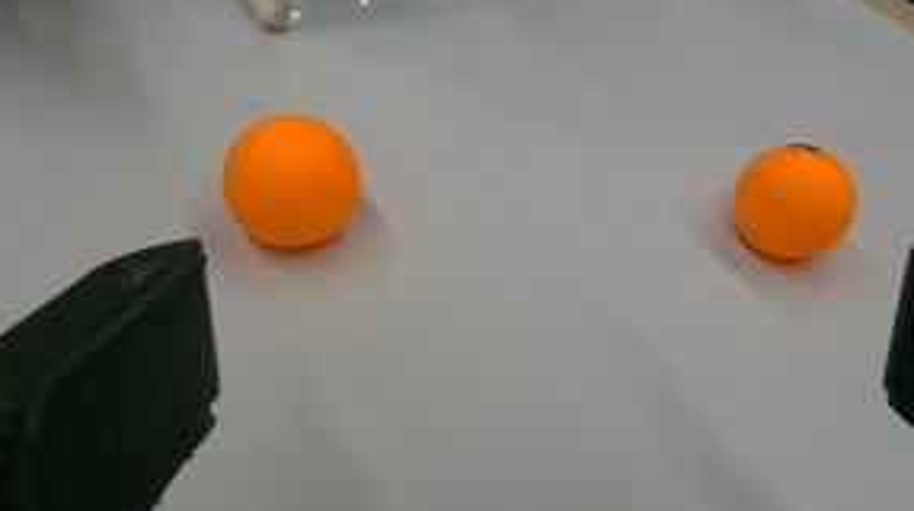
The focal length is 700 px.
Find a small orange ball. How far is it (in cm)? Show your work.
Pixel: (794, 199)
Edge pixels: (794, 145), (794, 260)
Apparent size = 260 - 145 = 115 px
True size ≈ 3.9 cm
Distance = focal length · true size / apparent size = 700 · 3.9 / 115 = 23.7 cm
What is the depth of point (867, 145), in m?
0.308
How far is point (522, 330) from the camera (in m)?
0.206
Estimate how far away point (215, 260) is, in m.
0.206
